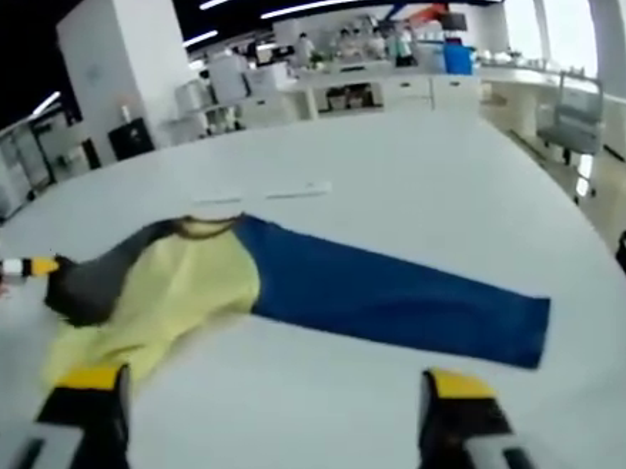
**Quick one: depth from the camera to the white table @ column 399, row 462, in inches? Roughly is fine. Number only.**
6

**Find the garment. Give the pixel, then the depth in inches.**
column 271, row 284, 14 inches

